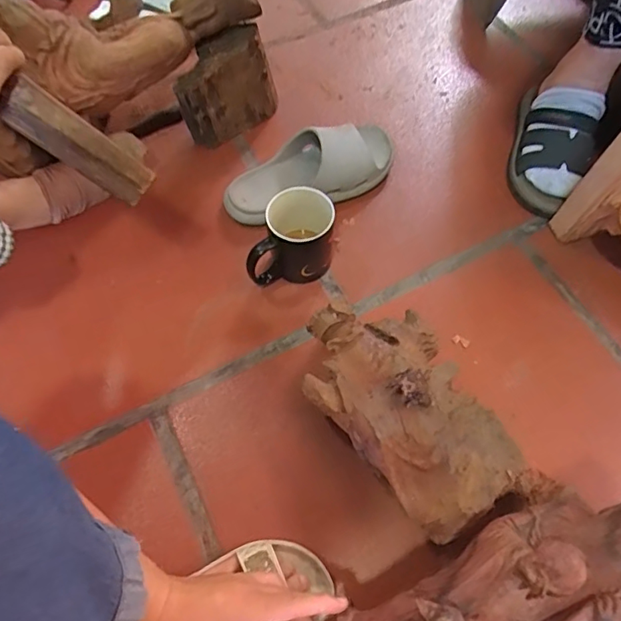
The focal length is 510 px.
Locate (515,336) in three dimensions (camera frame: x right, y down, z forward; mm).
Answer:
(251, 31, 624)

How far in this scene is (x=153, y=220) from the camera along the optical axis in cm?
71.5

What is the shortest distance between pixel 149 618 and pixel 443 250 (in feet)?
1.933

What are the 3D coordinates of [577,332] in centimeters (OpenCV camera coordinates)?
(32.5, 2.7, 62.2)

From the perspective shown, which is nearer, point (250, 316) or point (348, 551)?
point (348, 551)

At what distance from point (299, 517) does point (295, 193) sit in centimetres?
36.6

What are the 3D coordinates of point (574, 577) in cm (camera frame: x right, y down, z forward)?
(17.4, 17.6, 33.7)

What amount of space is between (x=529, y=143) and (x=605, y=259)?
0.186m

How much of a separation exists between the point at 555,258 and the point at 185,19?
558 millimetres

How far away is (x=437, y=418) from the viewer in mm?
493

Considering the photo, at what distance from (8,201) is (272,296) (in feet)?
1.086

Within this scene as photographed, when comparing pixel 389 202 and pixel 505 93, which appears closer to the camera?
pixel 389 202

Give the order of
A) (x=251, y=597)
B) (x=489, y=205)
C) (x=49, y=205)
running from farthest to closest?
(x=489, y=205), (x=49, y=205), (x=251, y=597)

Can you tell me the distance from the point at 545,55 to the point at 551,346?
1.802 ft

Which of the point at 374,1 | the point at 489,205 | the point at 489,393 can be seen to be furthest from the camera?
the point at 374,1

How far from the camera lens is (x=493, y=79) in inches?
32.96

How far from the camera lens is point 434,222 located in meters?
0.755

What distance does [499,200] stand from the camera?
0.778 meters

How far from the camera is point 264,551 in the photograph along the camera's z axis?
0.487m

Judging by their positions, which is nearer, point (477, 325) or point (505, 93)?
point (477, 325)

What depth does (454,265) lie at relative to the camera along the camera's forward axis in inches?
26.40

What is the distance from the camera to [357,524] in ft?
1.734

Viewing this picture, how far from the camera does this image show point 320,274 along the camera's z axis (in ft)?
2.136
